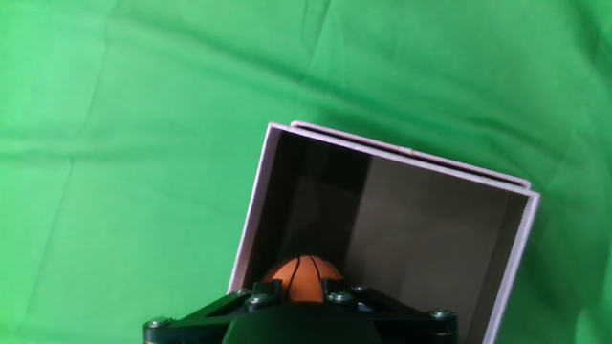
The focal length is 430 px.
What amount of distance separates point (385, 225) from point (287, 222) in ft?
0.23

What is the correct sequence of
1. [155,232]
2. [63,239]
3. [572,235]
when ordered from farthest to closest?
1. [63,239]
2. [155,232]
3. [572,235]

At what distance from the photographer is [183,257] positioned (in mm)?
346

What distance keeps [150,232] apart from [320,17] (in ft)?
0.71

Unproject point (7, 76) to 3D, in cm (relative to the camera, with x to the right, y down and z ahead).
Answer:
(-27.4, -8.3, 39.3)

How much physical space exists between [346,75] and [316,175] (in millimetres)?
76

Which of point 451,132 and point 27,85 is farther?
point 27,85

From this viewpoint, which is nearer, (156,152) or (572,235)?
(572,235)

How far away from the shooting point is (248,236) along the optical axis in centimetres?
25.5

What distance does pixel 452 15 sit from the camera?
294 millimetres

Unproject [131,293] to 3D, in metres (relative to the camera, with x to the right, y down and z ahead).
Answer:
(-0.146, 0.104, 0.358)

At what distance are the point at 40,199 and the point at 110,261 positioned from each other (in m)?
0.09

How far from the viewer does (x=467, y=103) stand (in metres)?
0.29

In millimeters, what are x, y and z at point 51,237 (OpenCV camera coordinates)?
(-225, 61, 379)

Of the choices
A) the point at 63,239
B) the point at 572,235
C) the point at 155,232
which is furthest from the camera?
the point at 63,239

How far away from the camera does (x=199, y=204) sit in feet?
1.12

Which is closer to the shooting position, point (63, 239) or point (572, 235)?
point (572, 235)

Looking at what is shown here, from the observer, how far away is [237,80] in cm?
33.4

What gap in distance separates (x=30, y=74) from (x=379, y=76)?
1.013ft

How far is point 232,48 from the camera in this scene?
33.6 cm

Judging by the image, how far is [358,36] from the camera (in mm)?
311

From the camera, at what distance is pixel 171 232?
34.9 cm

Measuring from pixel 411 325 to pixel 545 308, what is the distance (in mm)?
198
